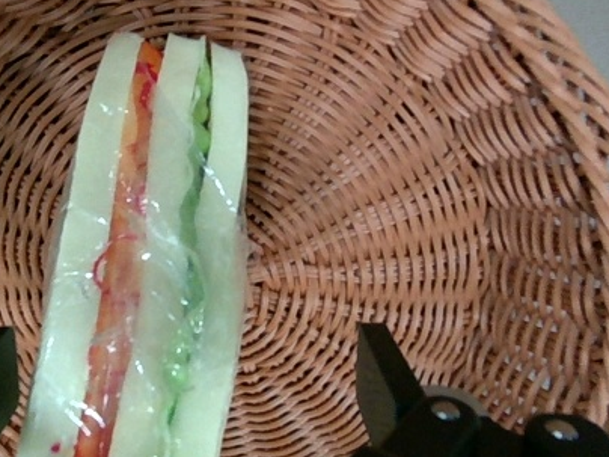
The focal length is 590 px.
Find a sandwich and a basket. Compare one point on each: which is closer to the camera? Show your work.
Sandwich: pixel (153, 278), depth ~ 15.2 cm
Basket: pixel (430, 127), depth ~ 21.7 cm
Comparison: 15.2 < 21.7
Closer: sandwich
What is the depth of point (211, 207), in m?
0.169
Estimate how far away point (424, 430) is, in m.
0.103
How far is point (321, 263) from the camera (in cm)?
22.8
